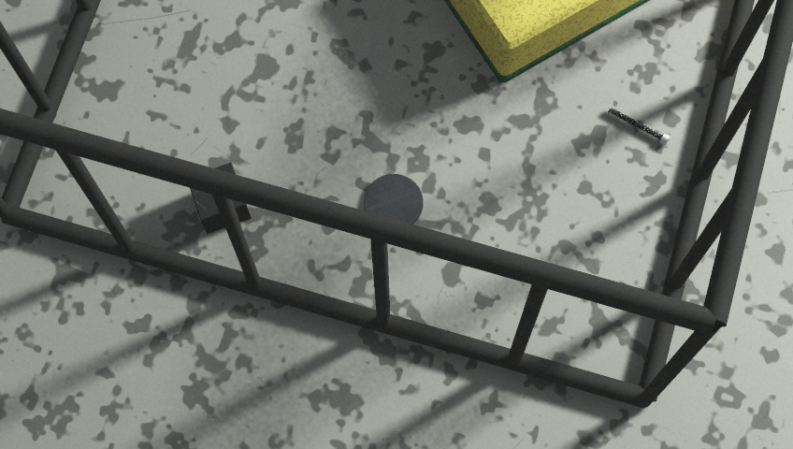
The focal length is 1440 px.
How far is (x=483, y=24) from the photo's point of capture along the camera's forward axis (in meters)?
0.571

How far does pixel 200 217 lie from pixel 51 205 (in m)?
0.067

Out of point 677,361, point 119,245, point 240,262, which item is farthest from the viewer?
point 119,245

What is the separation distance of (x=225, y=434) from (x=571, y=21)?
21.2cm

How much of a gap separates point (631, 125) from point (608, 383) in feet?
0.361

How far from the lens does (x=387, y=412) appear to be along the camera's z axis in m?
0.553

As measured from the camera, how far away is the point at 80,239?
566mm

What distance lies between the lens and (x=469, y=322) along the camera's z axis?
0.564 m

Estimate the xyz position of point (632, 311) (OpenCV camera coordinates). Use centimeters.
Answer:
(7.1, 2.6, 43.0)

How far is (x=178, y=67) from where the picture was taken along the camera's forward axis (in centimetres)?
59.7

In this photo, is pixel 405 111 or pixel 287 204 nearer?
pixel 287 204

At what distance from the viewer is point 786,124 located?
58.8 cm

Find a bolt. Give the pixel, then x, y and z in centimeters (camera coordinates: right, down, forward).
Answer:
[641,126], at (10.0, -4.0, 58.4)

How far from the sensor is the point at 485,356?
1.808 feet

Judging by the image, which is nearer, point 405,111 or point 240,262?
point 240,262

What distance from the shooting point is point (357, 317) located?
55.5 centimetres

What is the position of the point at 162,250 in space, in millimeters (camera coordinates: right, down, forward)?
(-92, 10, 565)

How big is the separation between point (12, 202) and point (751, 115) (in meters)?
0.291
